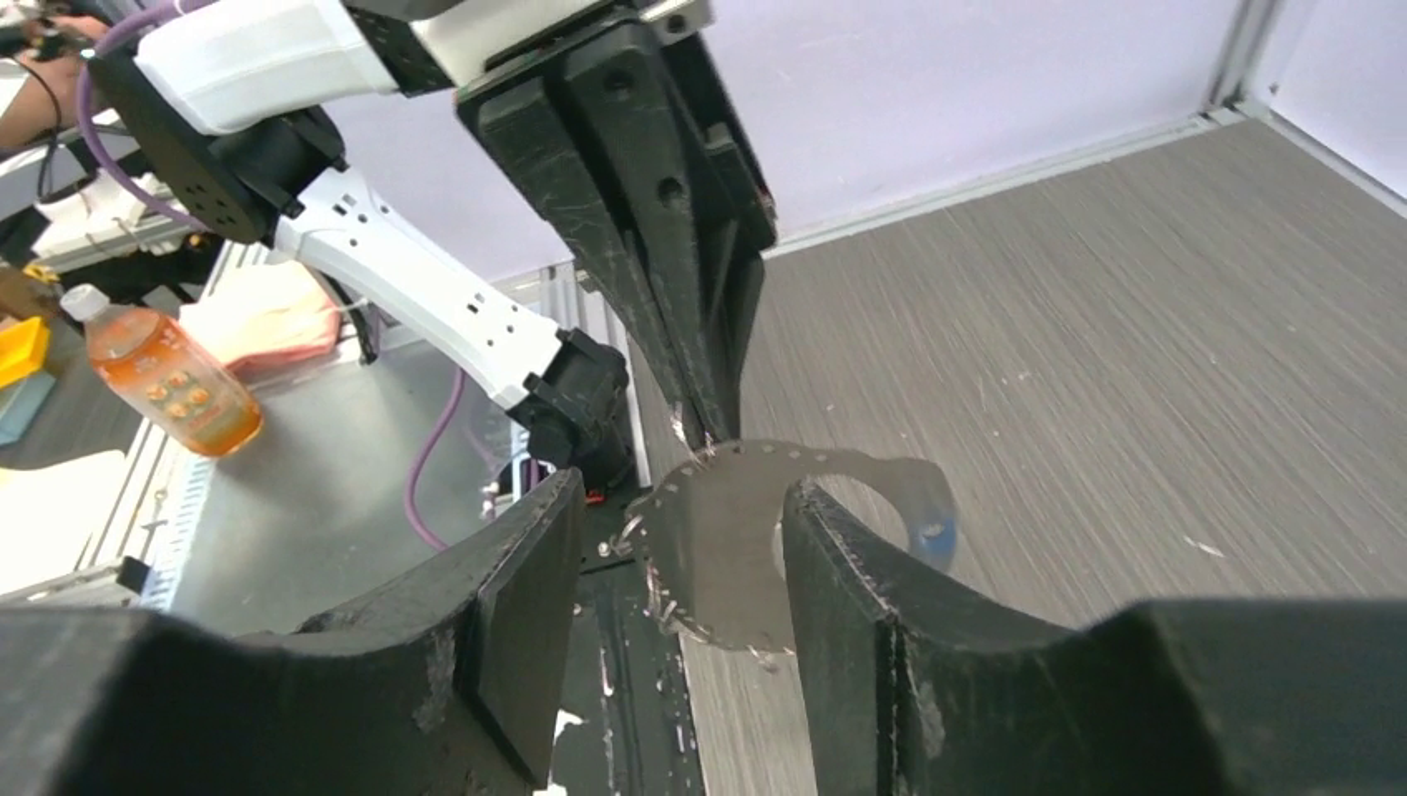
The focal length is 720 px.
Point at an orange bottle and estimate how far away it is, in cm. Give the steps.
Position in the image: (153, 364)
Edges: (127, 401), (186, 336)
Span in the image = √((186 − 127)² + (401 − 336)²) = 88 px
Physical span ≈ 7.9 cm
Depth = focal length × physical span / span in the image = 720 × 7.9 / 88 = 64.6 cm
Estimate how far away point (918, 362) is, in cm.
64.7
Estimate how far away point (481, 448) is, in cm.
69.8
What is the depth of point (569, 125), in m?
0.202
